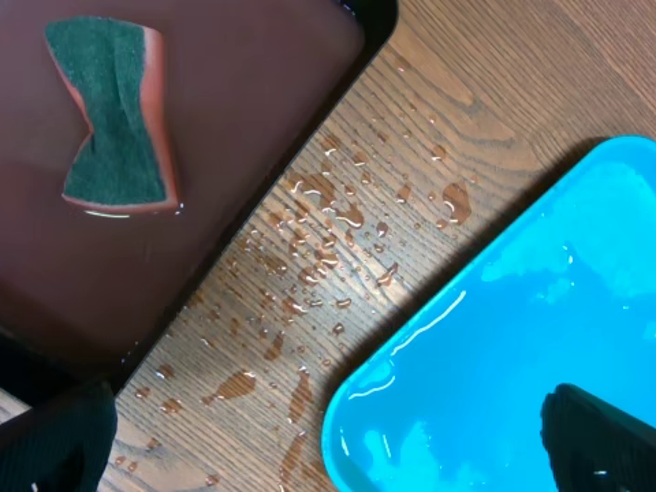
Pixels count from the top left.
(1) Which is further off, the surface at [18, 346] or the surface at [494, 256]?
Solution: surface at [494, 256]
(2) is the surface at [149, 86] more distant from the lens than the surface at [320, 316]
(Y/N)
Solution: N
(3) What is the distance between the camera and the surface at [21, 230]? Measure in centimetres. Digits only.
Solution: 23.0
